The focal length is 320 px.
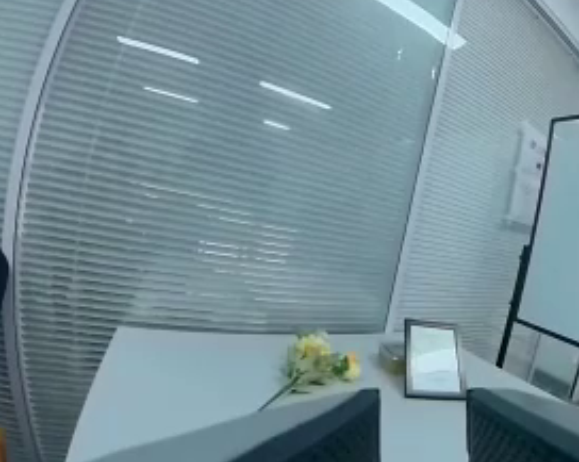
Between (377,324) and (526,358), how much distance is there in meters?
1.11

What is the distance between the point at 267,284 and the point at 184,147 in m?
0.42

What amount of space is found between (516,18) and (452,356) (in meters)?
1.53

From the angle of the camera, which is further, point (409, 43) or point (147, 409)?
point (409, 43)

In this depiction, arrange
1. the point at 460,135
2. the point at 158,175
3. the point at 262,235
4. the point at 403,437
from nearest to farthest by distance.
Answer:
the point at 403,437 → the point at 158,175 → the point at 262,235 → the point at 460,135

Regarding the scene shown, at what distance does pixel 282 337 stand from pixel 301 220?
341 mm

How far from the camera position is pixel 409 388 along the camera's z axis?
637mm

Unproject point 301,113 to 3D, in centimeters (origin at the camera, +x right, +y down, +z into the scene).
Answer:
(2.1, -33.0, 91.0)

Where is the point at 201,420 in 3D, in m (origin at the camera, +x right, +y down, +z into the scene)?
(-0.166, 0.309, 0.525)

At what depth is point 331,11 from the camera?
2.906ft

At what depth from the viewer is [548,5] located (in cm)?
112.8

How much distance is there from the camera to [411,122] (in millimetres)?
1000

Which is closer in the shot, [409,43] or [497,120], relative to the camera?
[409,43]

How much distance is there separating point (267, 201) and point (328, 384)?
501 millimetres

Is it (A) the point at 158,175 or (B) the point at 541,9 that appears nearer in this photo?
(A) the point at 158,175

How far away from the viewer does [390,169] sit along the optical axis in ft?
3.28

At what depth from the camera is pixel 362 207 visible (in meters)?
0.99

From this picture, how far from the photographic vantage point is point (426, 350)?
702mm

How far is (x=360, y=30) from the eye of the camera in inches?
36.04

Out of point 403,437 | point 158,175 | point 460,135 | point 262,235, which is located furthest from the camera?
point 460,135

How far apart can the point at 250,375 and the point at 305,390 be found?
0.421 ft

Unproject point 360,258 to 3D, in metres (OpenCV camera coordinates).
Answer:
(0.221, 0.089, 1.011)

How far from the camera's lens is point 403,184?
1019 mm
